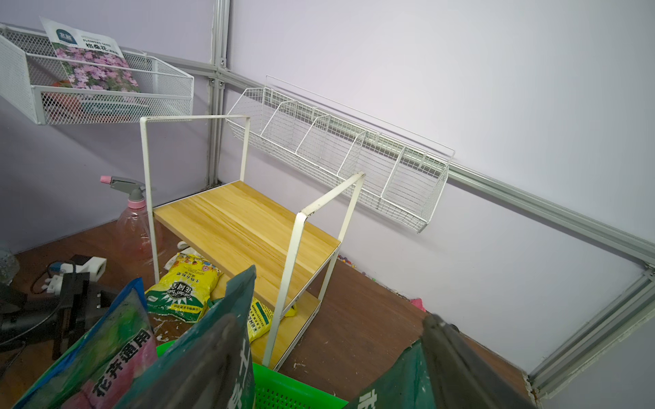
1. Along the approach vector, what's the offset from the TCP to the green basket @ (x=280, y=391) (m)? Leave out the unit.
0.116
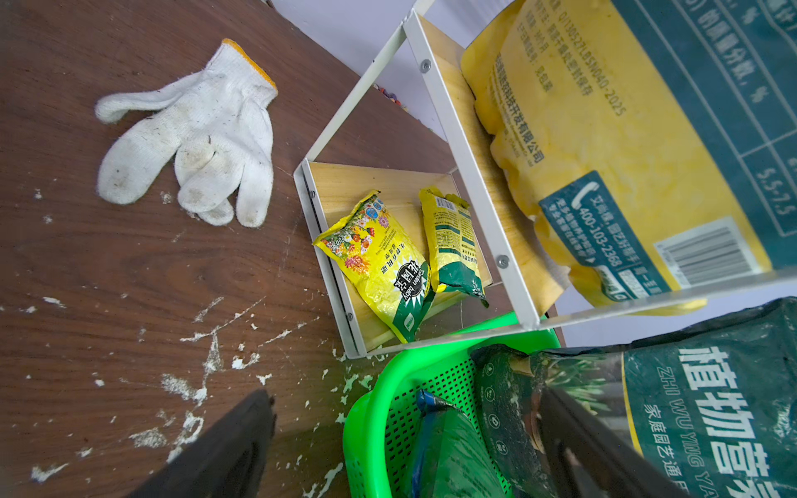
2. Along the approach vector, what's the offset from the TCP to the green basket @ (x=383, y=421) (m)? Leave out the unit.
0.056
